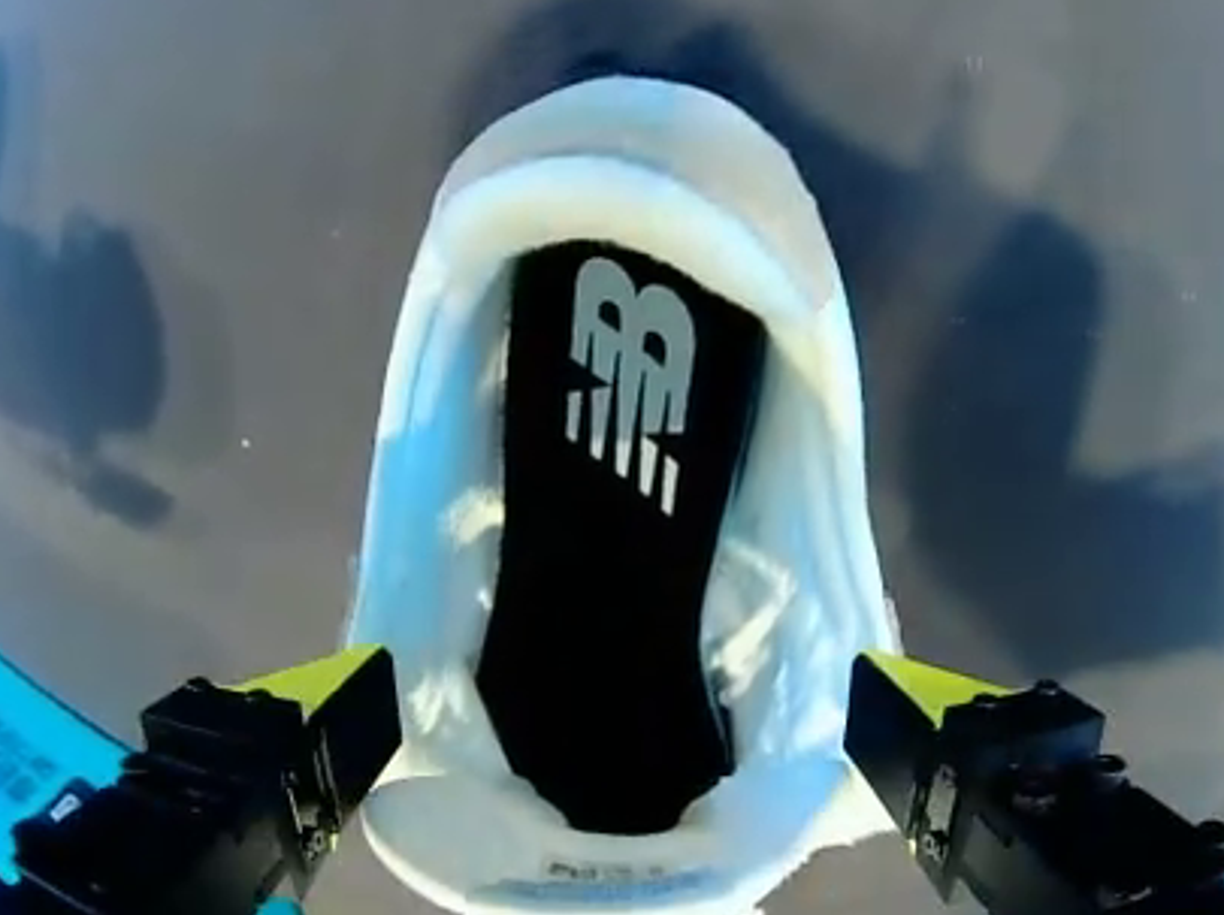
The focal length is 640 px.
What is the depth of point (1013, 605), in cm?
19.8
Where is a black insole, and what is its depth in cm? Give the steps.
Position in the image: (605, 581)
Edges: (503, 530), (714, 547)
Size in the image = √((714 − 503)² + (547 − 530)²) = 212 px
Actual size ≈ 5.1 cm
Distance from the camera = focal length × actual size / size in the image = 640 × 5.1 / 212 = 15.4 cm
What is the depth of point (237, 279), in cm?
19.5
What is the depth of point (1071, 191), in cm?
16.2
